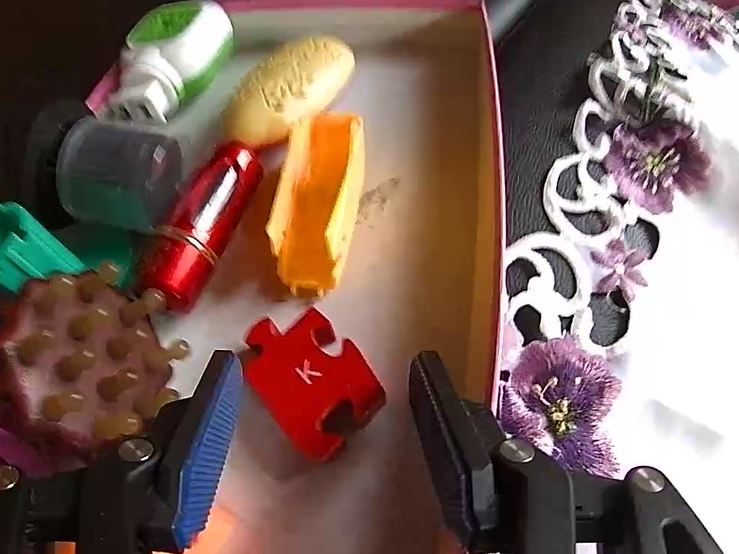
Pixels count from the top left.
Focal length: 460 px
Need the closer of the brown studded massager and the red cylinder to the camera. brown studded massager
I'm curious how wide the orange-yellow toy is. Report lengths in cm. 3.1
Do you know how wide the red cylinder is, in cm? 2.4
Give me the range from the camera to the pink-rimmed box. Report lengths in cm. 16.1
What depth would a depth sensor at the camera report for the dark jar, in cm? 16.0
